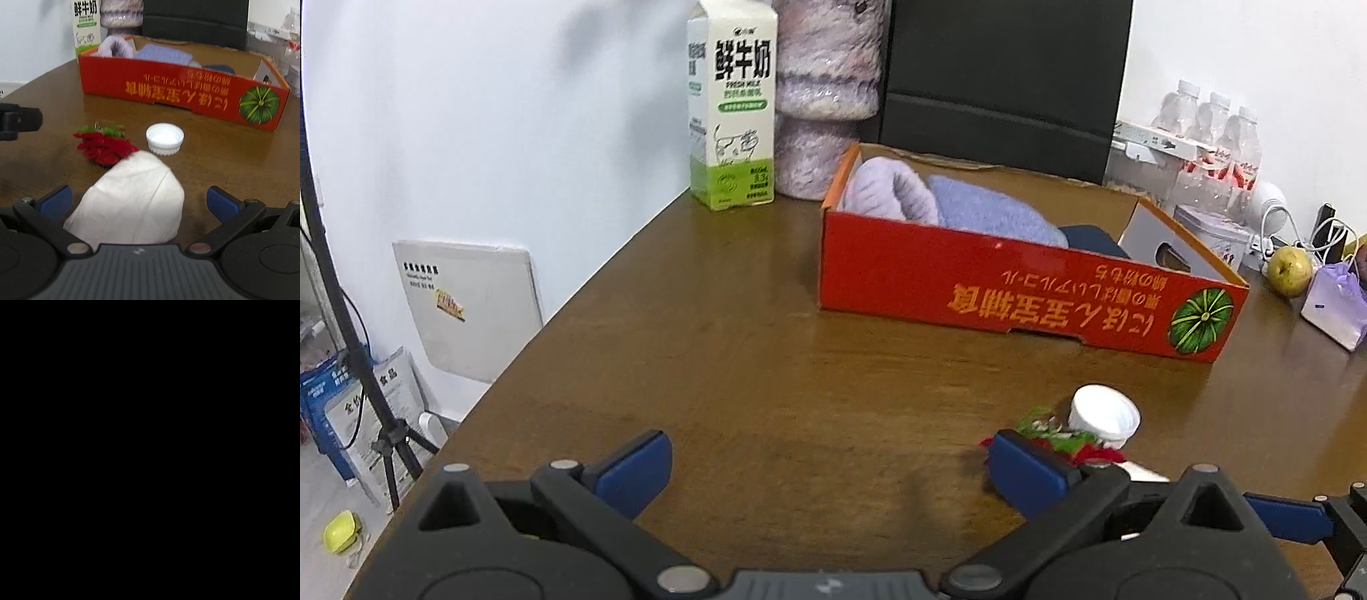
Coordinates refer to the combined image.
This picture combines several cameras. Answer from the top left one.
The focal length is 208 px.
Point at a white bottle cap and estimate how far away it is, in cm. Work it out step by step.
Location: (165, 138)
Edges: (146, 139), (183, 139)
Size in pixels = 183 - 146 = 37 px
Actual size ≈ 4.0 cm
Distance from the camera = focal length × actual size / size in pixels = 208 × 4.0 / 37 = 22.5 cm
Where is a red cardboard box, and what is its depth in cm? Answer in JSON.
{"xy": [184, 88], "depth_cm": 27.9}
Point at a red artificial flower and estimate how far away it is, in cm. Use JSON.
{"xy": [106, 149], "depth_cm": 18.4}
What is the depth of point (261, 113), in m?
0.253
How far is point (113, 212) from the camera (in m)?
0.115
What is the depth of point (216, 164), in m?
0.211
